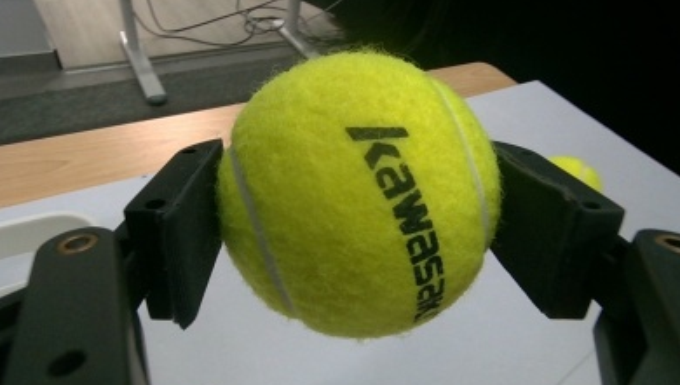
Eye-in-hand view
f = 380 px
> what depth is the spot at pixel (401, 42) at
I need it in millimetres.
1774 millimetres.
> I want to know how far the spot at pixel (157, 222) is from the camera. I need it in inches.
2.6 inches.
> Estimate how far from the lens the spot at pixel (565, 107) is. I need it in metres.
0.590 metres.
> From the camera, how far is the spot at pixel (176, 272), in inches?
2.8 inches.
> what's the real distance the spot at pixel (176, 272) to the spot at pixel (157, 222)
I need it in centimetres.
1.1 centimetres.
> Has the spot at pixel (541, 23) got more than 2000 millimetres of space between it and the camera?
No.
